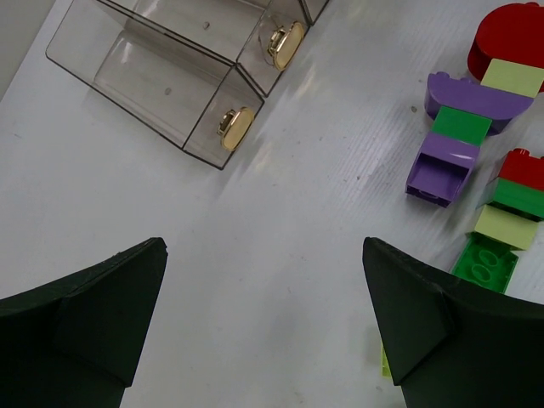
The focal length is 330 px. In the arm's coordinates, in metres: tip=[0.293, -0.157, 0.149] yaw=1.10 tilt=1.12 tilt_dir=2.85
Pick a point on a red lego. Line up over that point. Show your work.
Red lego: at (518, 167)
Going straight down, the gripper lands at: (327, 258)
Gap right in the picture ≈ 0.134 m
Gap up in the picture ≈ 0.051 m
Picture right, in the arm's axes = (cos(yaw), sin(yaw)) = (cos(1.10), sin(1.10)) = (0.454, 0.891)
Picture up, in the arm's axes = (-sin(yaw), cos(yaw)) = (-0.891, 0.454)
Move = gap right * picture right + gap up * picture up = 0.134 * (0.454, 0.891) + 0.051 * (-0.891, 0.454) = (0.015, 0.143) m
Goal = tip + move = (0.293, -0.157) + (0.015, 0.143) = (0.308, -0.014) m
Distance to move = sqrt(0.015^2 + 0.143^2) = 0.144 m
Lined up before moving (within 0.02 m)? 0.144 >= 0.02, so no
